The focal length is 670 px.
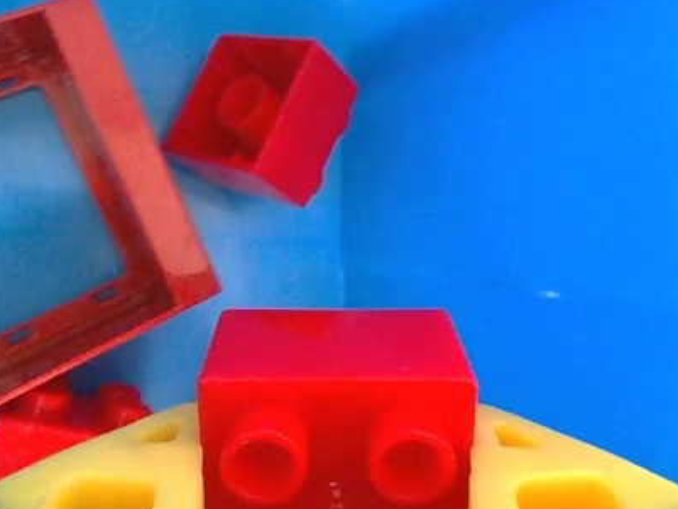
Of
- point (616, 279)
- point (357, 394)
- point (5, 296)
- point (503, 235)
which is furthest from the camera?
point (5, 296)

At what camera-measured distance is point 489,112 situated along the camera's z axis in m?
0.122

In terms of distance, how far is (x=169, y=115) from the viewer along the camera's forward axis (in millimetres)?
154

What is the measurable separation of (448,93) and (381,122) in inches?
1.03

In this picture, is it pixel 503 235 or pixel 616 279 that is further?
pixel 503 235

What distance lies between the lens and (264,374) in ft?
0.234

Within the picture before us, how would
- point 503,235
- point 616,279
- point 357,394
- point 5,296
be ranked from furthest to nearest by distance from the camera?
point 5,296 > point 503,235 > point 616,279 > point 357,394

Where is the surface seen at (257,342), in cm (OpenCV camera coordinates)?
(-0.9, 1.0, 7.8)

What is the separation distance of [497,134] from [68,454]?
8.7cm

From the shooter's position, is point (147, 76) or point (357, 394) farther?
point (147, 76)

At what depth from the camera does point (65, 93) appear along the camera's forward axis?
14.3cm

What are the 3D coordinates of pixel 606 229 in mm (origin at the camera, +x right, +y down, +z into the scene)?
(39, -4, 99)

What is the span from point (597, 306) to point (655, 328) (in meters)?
0.010

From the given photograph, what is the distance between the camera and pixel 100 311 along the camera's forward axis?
147mm

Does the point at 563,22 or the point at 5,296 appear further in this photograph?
the point at 5,296

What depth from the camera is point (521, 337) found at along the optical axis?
116 mm

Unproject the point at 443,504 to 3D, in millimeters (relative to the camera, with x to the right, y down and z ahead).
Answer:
(10, 24, 67)

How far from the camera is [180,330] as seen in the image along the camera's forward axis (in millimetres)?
159

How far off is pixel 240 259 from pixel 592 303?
0.294 ft

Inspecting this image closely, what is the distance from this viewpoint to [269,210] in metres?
0.167

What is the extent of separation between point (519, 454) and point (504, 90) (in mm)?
68

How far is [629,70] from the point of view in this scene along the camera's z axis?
0.094m

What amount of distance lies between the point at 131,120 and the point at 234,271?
0.053 m
